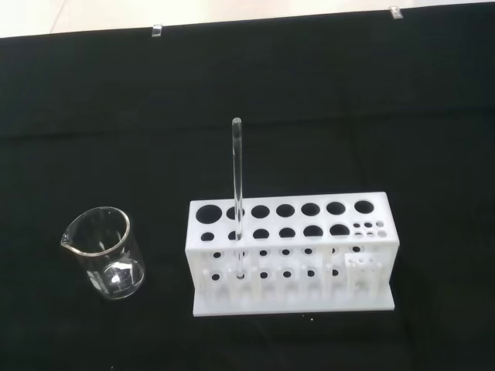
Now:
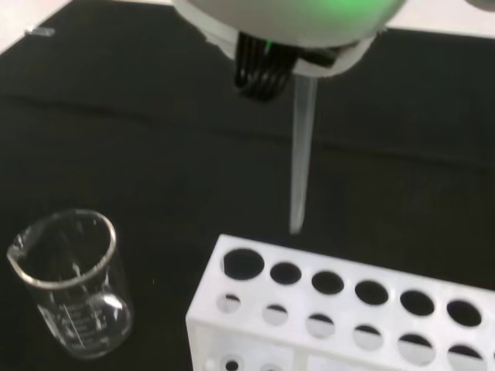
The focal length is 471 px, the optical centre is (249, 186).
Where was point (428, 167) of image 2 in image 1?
[312, 123]
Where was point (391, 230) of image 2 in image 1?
[296, 172]
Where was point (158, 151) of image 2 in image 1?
[120, 155]
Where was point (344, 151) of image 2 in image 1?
[254, 124]
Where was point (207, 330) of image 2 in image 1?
[199, 254]
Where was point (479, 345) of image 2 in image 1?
[345, 221]
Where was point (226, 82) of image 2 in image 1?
[153, 88]
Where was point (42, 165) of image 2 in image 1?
[36, 186]
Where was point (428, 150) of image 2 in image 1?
[311, 110]
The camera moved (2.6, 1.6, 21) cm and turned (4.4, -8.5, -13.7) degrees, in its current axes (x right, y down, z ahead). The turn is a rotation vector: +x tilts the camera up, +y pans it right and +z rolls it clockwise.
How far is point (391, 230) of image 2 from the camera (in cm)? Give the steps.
Match in image 1: (296, 172)
Lens distortion: small
With the camera's turn undone = (296, 172) rotated by (-4.4, 8.5, 13.7) degrees = (365, 228)
Disparity in x = 365 - 391 = -26 px
Pixels from centre = 365 - 249 = 116 px
Depth = (focal length * move right - pixels from centre * move ahead) / disparity = (471 * 2.6 - 116 * 21) / (-26) = (1224.6 - 2436) / (-26) = -1211.4 / (-26) = 46.6 cm
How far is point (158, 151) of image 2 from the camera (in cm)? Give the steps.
Match in image 1: (120, 155)
Lens distortion: small
With the camera's turn undone = (120, 155) rotated by (-4.4, 8.5, 13.7) degrees = (199, 171)
Disparity in x = 199 - 158 = 41 px
Pixels from centre = 199 - 249 = -50 px
Depth = (focal length * move right - pixels from centre * move ahead) / disparity = (471 * 2.6 - (-50) * 21) / 41 = (1224.6 - (-1050)) / 41 = 2274.6 / 41 = 55.5 cm
